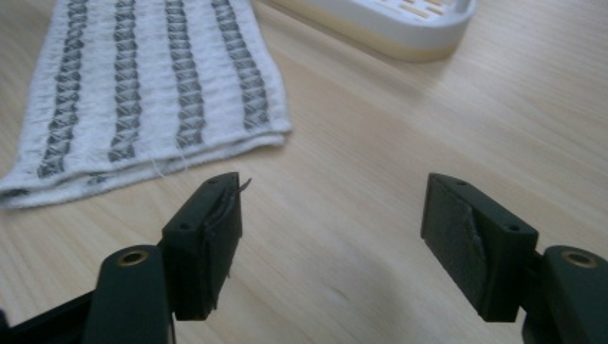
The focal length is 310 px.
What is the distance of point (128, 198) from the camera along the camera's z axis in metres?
0.149

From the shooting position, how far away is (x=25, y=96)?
0.186 meters

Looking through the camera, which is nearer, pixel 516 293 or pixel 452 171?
pixel 516 293

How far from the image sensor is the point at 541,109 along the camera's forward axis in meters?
0.175

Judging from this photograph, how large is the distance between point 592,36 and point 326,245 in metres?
0.233

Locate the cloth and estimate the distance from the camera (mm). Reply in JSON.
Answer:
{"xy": [151, 86], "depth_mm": 188}

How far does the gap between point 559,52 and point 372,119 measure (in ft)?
0.460

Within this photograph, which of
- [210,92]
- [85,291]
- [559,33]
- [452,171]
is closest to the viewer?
[85,291]

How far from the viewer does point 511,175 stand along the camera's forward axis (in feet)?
0.500

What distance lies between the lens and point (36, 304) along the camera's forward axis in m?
0.125

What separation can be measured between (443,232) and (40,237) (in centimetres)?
16.7

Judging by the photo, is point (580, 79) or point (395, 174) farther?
point (580, 79)

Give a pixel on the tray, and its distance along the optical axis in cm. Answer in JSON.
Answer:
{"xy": [400, 22], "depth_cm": 18.1}

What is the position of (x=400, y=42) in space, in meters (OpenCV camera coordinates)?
(0.059, -0.079, 0.190)

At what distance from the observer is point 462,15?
0.180 meters

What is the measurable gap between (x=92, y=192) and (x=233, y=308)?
9.2cm

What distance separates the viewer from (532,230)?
0.066 m

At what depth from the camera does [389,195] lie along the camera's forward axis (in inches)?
5.83

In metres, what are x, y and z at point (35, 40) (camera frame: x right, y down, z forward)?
(-0.185, -0.090, 0.214)
